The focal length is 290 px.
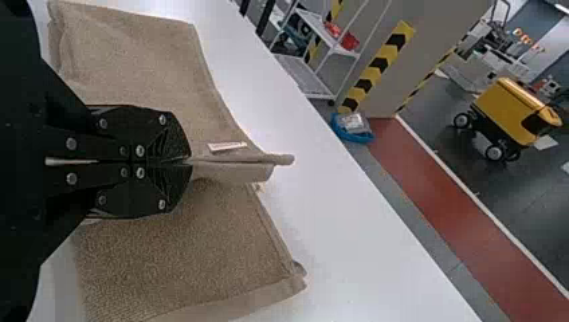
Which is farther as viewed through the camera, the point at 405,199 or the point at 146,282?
the point at 405,199

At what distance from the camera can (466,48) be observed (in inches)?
267.27

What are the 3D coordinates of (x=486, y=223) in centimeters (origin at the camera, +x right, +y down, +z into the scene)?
(155.3, 50.0, 227.0)

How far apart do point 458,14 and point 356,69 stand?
80.1 cm

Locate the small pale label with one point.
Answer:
(227, 146)

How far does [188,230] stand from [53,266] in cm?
9.4

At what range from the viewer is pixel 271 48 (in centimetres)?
267.8

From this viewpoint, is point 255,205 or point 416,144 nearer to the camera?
point 255,205

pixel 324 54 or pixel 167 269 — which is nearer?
pixel 167 269

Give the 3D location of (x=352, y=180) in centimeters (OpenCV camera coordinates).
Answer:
(9.3, 3.0, 42.7)

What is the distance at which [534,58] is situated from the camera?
24.998 feet

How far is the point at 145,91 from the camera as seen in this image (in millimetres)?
345

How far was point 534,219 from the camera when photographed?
2.709 metres

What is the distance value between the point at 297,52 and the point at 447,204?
192.2 cm

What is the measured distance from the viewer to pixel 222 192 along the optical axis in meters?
0.299

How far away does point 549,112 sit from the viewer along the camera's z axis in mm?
3079

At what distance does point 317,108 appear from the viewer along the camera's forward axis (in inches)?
90.77

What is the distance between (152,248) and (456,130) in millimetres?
4001
